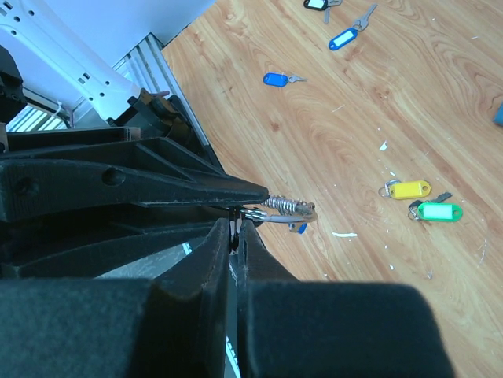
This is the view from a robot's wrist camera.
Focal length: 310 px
Query: Is the straight-line separation between the green key tag @ (428, 210) and the gripper's fingertips more than 80 centimeters? Answer in JSON.
Result: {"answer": false}
Query: Is the end effector's horizontal position to the left of the yellow tag @ (411, 189)? Answer in JSON.
Result: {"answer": true}
